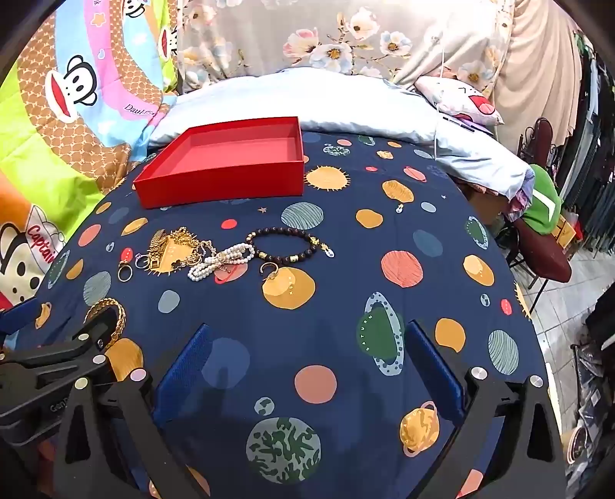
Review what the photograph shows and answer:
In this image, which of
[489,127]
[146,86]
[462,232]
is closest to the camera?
[462,232]

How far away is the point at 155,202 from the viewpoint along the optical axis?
28.1cm

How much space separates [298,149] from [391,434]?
39.7cm

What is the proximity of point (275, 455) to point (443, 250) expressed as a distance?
0.869 feet

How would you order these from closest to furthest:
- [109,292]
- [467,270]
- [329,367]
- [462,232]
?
[329,367] < [109,292] < [467,270] < [462,232]

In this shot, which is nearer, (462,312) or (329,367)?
(329,367)

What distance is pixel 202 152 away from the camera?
0.411 metres

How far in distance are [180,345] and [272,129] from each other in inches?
18.34

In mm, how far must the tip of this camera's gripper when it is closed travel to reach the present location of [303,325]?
61

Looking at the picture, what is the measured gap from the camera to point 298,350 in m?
0.173

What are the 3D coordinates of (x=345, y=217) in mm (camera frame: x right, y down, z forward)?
(43, -49, 279)

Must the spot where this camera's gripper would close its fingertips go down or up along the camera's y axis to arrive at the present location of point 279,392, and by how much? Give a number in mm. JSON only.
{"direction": "down", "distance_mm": 59}

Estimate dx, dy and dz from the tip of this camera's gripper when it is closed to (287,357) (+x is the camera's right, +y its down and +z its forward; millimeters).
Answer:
(-17, 39, 39)

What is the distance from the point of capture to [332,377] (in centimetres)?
15.9

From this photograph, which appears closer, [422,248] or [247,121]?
[422,248]

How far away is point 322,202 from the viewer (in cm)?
29.9

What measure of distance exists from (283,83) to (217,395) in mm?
1123

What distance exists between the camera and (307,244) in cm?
24.9

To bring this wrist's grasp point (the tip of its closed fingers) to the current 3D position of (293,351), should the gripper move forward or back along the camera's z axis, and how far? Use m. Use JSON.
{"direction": "forward", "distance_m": 0.042}

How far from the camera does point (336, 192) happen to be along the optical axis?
12.38 inches

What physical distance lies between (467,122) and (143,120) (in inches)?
47.47

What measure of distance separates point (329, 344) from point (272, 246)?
0.387ft

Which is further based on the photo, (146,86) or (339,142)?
(146,86)

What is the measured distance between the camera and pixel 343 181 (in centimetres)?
33.5

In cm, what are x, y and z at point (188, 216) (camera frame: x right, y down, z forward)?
(-15.4, -5.4, 27.6)

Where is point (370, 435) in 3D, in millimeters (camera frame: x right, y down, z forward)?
(43, 124, 128)

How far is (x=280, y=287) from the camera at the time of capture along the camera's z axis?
8.30 inches
